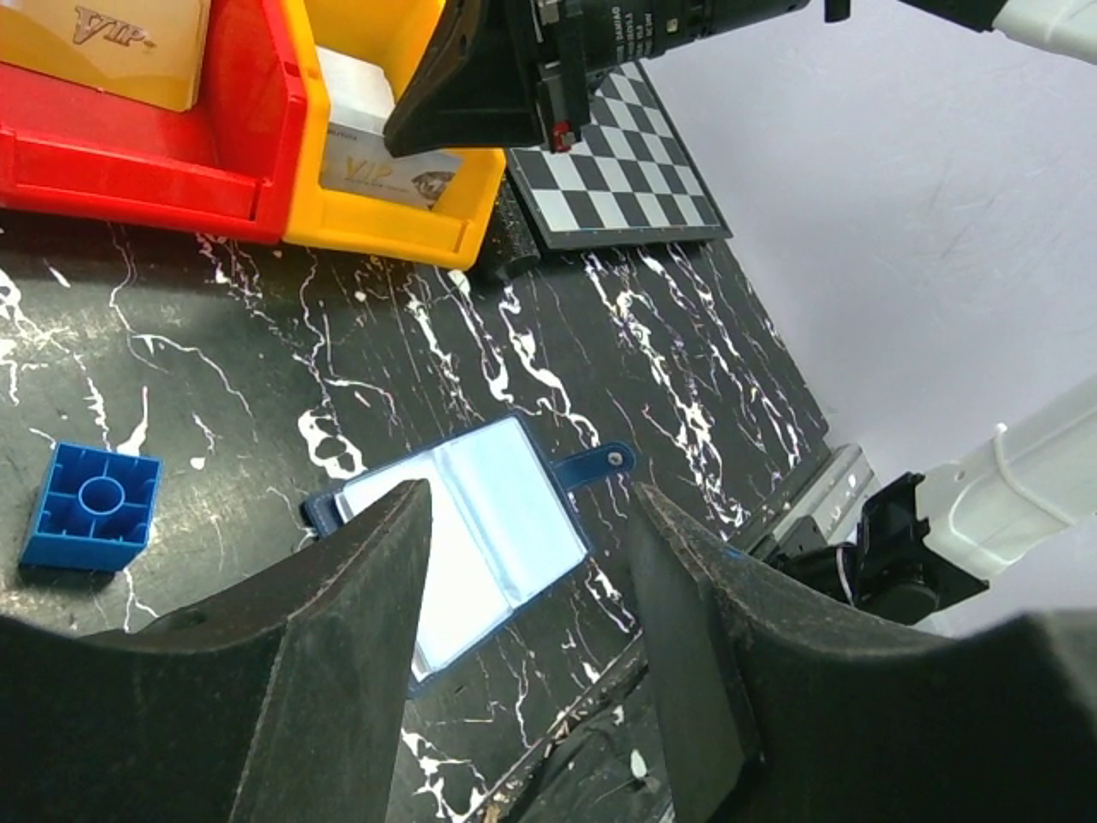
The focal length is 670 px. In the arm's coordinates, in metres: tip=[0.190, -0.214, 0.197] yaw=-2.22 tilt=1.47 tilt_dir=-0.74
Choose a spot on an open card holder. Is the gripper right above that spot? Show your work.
Open card holder: at (472, 556)
Going straight down, the gripper lands at: (230, 645)
Offset right in the image ≈ 0.106 m
Offset up in the image ≈ 0.060 m
Image right, in the arm's axes = (cos(yaw), sin(yaw)) = (cos(-2.22), sin(-2.22)) = (-0.605, -0.797)
Image up, in the arm's axes = (-sin(yaw), cos(yaw)) = (0.797, -0.605)
Move = offset right × image right + offset up × image up = 0.106 × (-0.605, -0.797) + 0.060 × (0.797, -0.605) = (-0.016, -0.121) m
New position = tip + move = (0.190, -0.214) + (-0.016, -0.121) = (0.174, -0.335) m
Distance to move = √((-0.016)² + (-0.121)²) = 0.122 m
Lined up (within 0.02 m)? 0.122 ≥ 0.02, so no
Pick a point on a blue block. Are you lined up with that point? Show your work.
Blue block: at (91, 501)
Going straight down, the gripper lands at: (230, 645)
Offset right in the image ≈ -0.066 m
Offset up in the image ≈ 0.031 m
Image right, in the arm's axes = (cos(yaw), sin(yaw)) = (cos(-2.22), sin(-2.22)) = (-0.605, -0.797)
Image up, in the arm's axes = (-sin(yaw), cos(yaw)) = (0.797, -0.605)
Move = offset right × image right + offset up × image up = -0.066 × (-0.605, -0.797) + 0.031 × (0.797, -0.605) = (0.065, 0.034) m
New position = tip + move = (0.190, -0.214) + (0.065, 0.034) = (0.255, -0.180) m
Distance to move = √(0.065² + 0.034²) = 0.073 m
Lined up (within 0.02 m)? 0.073 ≥ 0.02, so no
